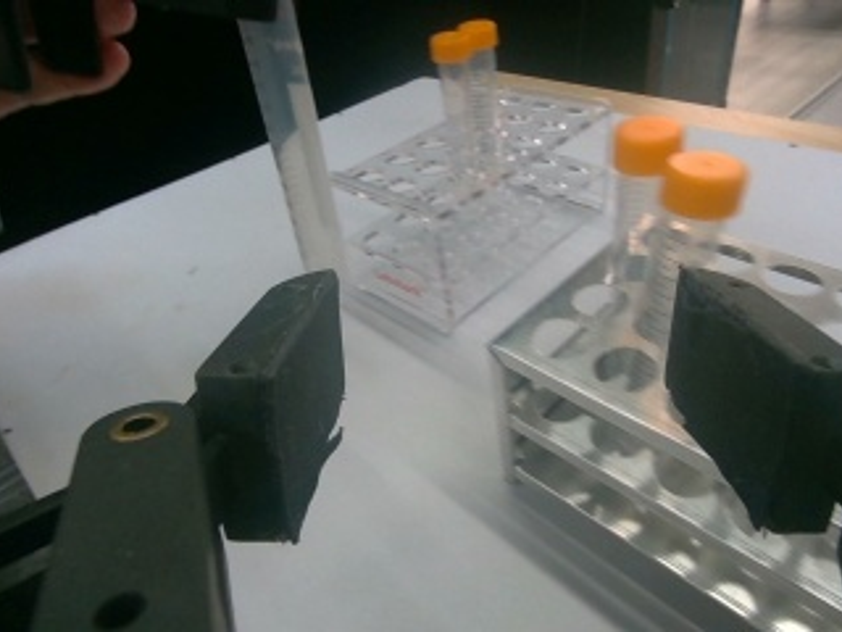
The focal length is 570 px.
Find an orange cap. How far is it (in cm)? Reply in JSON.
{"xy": [709, 175], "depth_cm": 14.4}
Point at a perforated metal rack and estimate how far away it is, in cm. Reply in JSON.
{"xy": [603, 451], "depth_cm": 18.6}
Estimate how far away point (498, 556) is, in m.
0.21
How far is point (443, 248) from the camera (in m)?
0.28
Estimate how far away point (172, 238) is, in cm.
41.7
